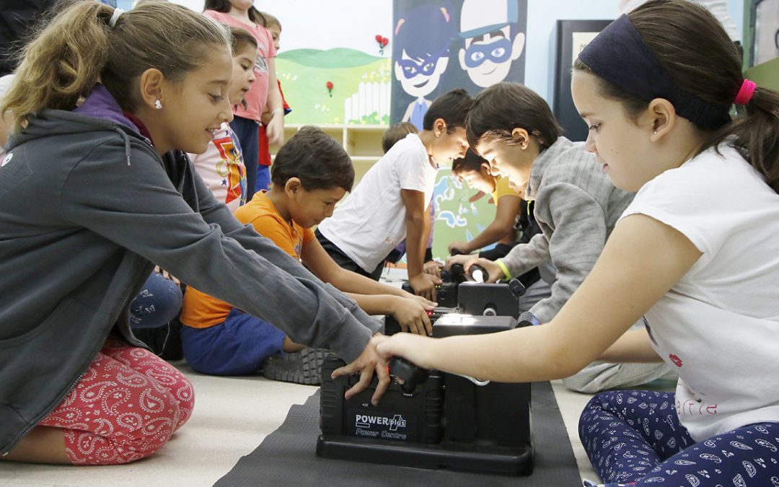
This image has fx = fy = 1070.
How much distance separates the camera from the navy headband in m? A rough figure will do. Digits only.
1.5
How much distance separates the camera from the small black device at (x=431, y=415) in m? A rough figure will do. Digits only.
1.7
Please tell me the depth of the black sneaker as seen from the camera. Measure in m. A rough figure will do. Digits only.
2.4
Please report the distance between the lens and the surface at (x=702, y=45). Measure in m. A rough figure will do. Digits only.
1.5
